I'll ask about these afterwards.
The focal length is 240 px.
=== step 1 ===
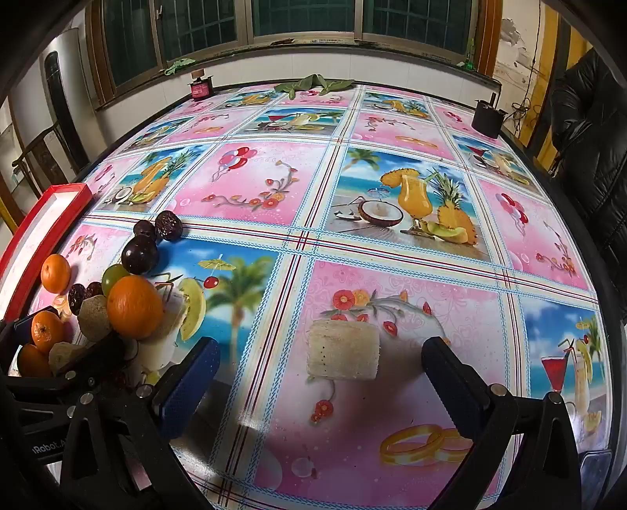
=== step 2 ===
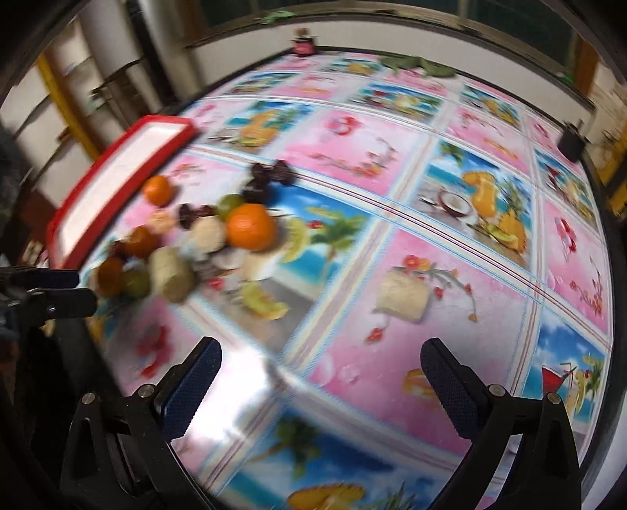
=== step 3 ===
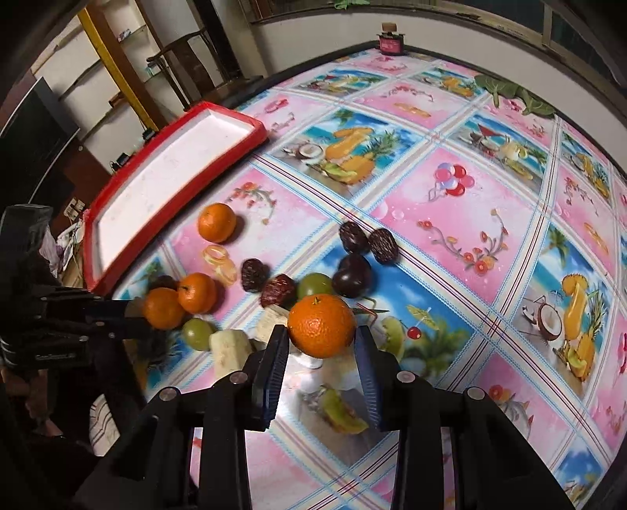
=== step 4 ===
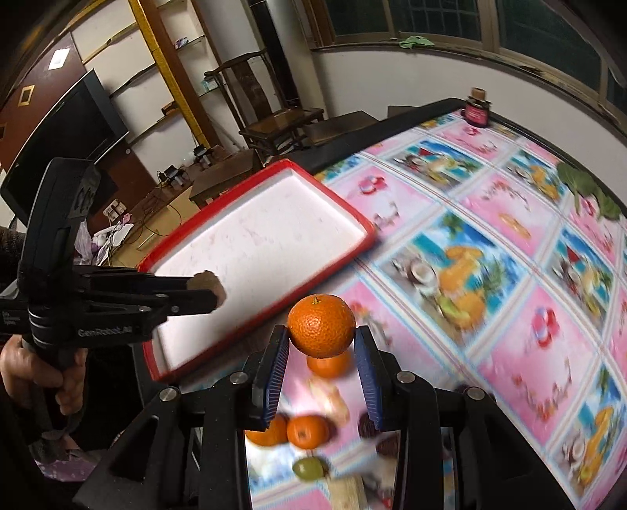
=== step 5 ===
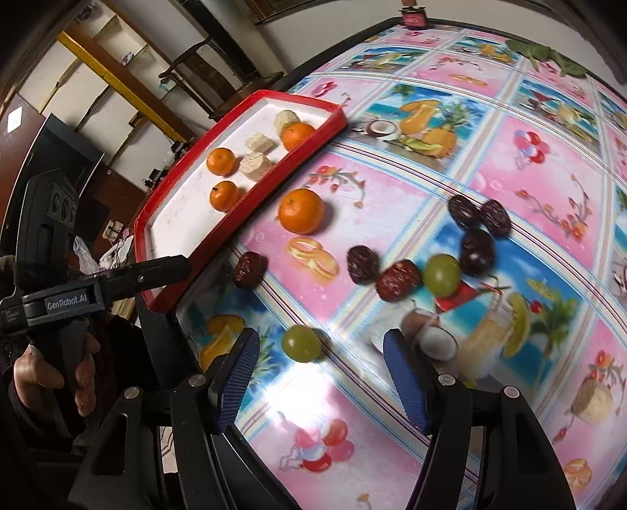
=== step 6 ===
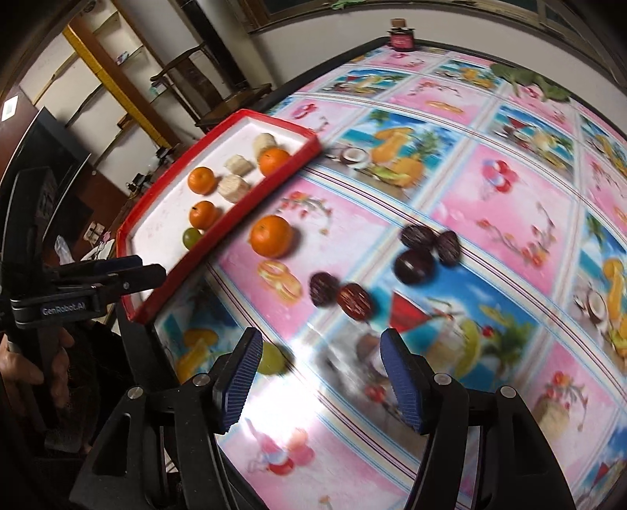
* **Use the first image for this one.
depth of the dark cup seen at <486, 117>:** 28.9 centimetres.
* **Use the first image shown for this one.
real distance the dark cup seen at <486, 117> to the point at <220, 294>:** 48.2 centimetres.
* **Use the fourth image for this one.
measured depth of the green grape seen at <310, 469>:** 14.2 centimetres.
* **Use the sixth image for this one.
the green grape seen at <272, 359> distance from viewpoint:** 15.7 centimetres.
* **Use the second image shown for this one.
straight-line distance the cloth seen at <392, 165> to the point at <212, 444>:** 27.6 centimetres.
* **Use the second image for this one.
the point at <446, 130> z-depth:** 23.6 centimetres.
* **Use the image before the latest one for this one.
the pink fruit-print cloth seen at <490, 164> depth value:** 15.0 centimetres.
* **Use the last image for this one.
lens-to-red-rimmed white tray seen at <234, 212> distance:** 22.2 centimetres.
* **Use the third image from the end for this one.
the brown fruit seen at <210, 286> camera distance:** 18.0 centimetres.
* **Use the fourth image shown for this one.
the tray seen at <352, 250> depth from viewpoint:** 23.9 centimetres.
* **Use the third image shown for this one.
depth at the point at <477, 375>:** 12.7 centimetres.
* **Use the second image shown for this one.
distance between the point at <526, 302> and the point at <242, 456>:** 23.4 centimetres.
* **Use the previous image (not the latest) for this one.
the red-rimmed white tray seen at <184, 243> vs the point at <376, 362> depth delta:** 12.3 centimetres.
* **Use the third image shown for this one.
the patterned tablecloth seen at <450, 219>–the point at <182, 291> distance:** 22.6 centimetres.
